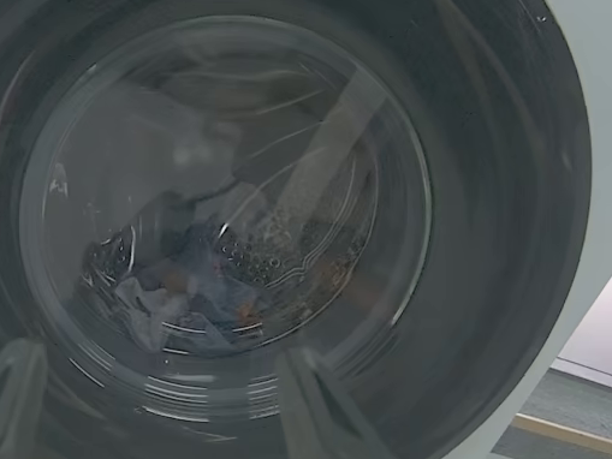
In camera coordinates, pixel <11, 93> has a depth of 14.2 inches.
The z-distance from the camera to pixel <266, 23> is 15.9 inches.
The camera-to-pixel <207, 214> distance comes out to 19.0 inches.
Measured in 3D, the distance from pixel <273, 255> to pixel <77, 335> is 7.0 inches.
